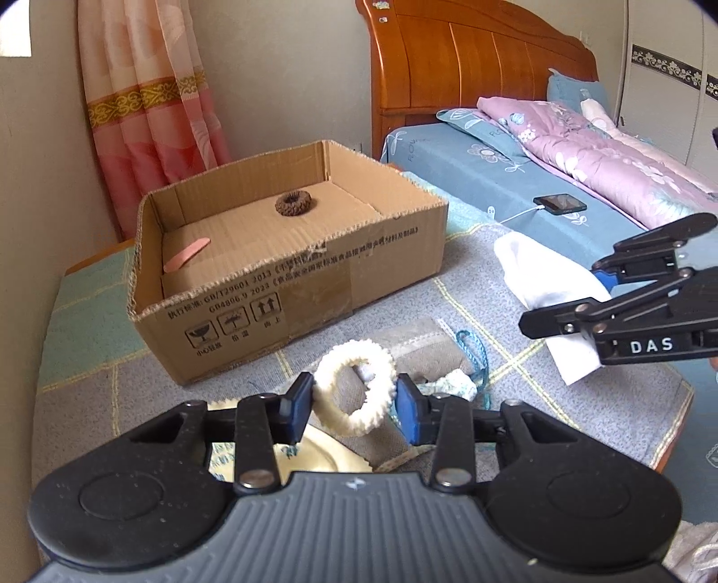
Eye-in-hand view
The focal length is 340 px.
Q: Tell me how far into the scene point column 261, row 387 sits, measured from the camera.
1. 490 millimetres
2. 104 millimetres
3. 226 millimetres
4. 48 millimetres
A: 3.
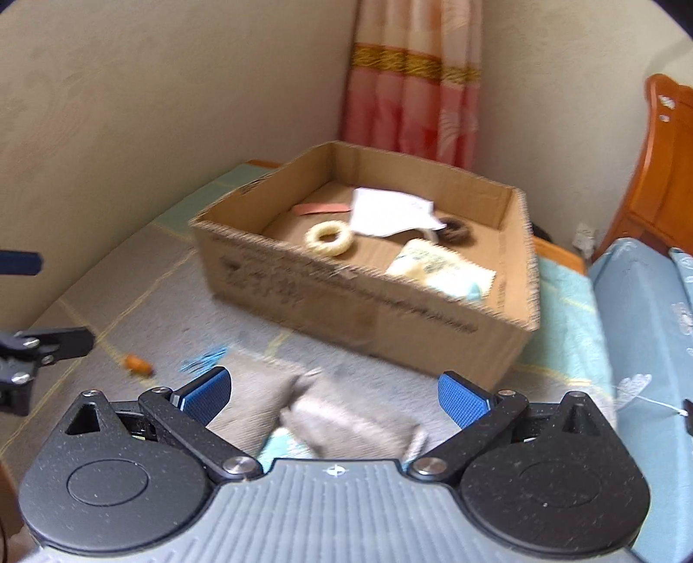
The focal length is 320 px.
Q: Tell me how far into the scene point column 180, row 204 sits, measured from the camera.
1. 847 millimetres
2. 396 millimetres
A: 2.
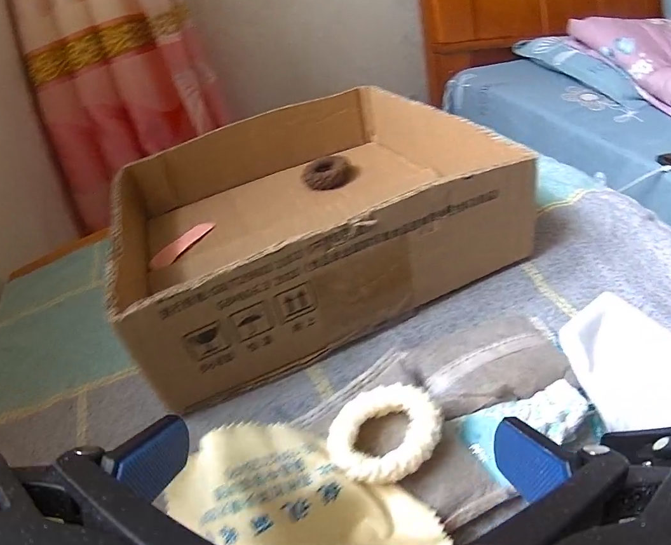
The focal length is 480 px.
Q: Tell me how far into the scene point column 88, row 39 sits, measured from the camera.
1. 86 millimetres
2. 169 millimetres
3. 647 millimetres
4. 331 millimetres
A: 3.
